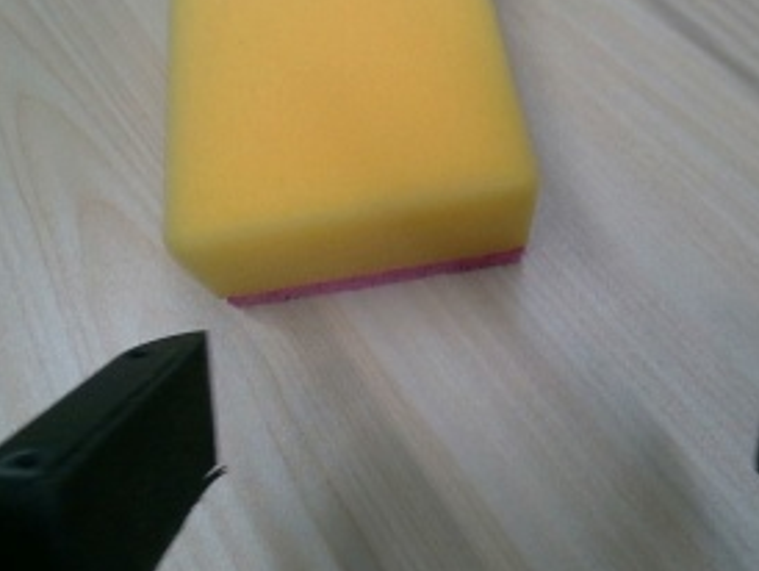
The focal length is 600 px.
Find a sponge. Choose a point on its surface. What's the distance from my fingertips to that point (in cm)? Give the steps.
Where the fingertips would meet: pixel (473, 345), depth ≈ 11.2 cm
Sponge: pixel (350, 164), depth ≈ 11.2 cm
Ahead = object depth - fingertip depth = 11.2 - 11.2 = 0.0 cm
Right of the fingertips ≈ -2.3 cm
Down from the fingertips ≈ -3.3 cm
Total distance = sqrt(ahead^2 + right^2 + down^2) = sqrt(0.0^2 + (-2.3)^2 + (-3.3)^2) = 4.0 cm
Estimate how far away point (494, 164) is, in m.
0.110
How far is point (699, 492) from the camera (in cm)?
11.7
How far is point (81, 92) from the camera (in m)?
0.165
